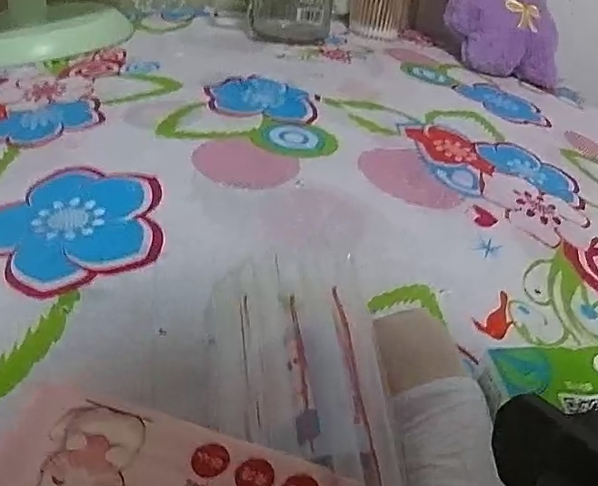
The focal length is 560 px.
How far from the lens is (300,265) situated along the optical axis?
213 millimetres

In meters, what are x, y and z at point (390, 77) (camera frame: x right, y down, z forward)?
(0.077, -0.136, 0.442)

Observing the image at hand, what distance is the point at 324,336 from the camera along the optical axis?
0.568 feet

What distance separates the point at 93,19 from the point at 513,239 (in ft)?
1.266

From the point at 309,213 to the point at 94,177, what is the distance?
101mm

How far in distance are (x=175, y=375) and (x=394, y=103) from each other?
0.287m

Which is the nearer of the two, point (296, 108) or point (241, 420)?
point (241, 420)

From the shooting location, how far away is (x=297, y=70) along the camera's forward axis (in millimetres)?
423

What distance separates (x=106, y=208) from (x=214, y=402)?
11.3 centimetres

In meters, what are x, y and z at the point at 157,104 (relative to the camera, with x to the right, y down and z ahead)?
(-0.084, -0.089, 0.336)

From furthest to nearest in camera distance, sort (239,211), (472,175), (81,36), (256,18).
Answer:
(256,18), (81,36), (472,175), (239,211)

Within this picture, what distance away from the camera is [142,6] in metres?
0.571

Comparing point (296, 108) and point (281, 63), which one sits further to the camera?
point (281, 63)

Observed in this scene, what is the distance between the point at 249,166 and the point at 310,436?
163 millimetres

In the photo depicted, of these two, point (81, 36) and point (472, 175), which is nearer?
point (472, 175)

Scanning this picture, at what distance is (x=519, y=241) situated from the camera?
0.260m

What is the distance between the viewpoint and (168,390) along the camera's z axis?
0.155 meters

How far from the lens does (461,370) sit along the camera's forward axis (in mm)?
158

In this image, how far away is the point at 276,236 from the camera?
228 mm

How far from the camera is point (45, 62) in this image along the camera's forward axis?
0.405 meters

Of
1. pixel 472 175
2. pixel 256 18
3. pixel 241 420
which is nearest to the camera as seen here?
pixel 241 420

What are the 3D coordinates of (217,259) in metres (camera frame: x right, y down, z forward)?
(-0.030, 0.006, 0.210)

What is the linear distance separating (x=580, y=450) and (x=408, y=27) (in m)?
0.640
